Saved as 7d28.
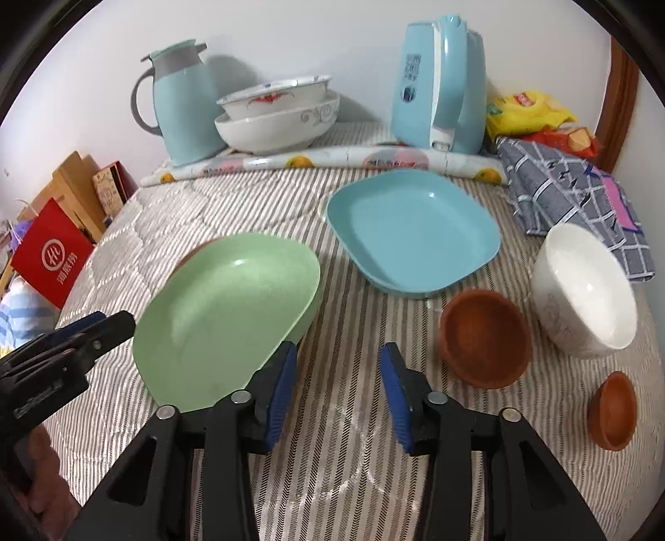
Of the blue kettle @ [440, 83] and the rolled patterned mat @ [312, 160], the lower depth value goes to the blue kettle.
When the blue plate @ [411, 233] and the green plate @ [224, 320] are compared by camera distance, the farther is the blue plate.
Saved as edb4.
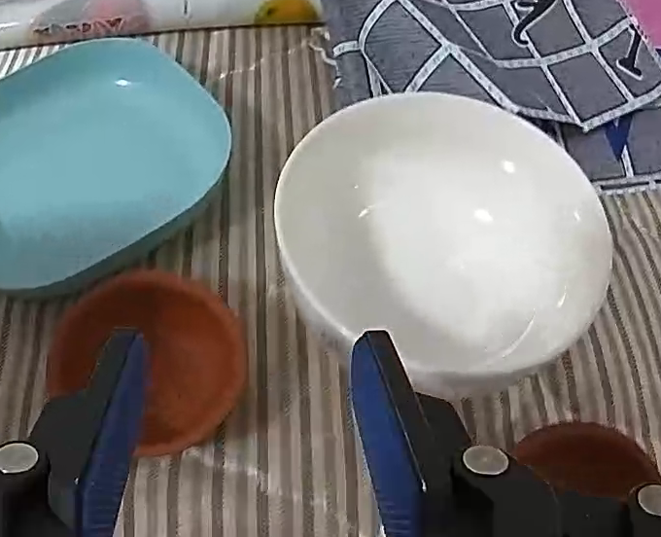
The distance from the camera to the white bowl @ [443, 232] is 0.246 meters.
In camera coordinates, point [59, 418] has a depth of 0.085 meters.
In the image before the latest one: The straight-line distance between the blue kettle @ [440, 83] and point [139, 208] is 0.474 meters.
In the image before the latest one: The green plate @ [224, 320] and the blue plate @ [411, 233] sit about 0.182 meters from each other.
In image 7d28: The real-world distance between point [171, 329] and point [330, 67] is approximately 0.465 meters.
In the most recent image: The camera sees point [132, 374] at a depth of 0.101 meters.
